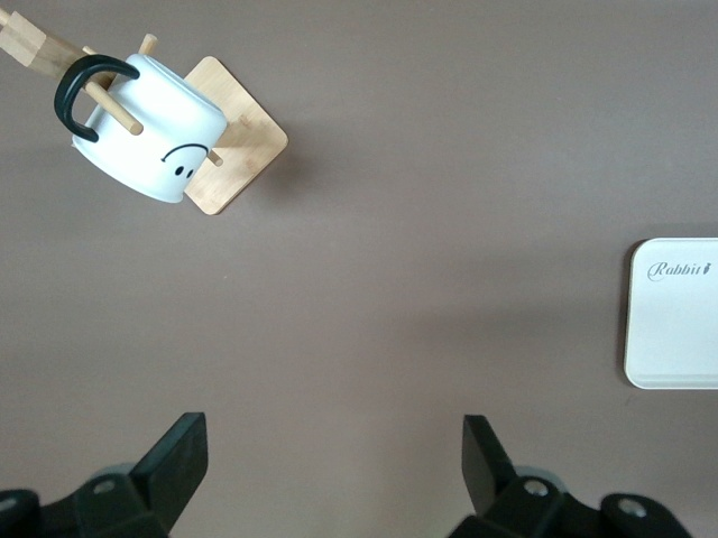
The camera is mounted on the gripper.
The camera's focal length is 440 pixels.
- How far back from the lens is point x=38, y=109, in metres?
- Around 0.62 metres
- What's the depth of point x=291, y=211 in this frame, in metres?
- Around 0.62 metres
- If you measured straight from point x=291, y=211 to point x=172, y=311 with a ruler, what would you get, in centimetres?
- Around 23 centimetres
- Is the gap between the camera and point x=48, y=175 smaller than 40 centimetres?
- Nope
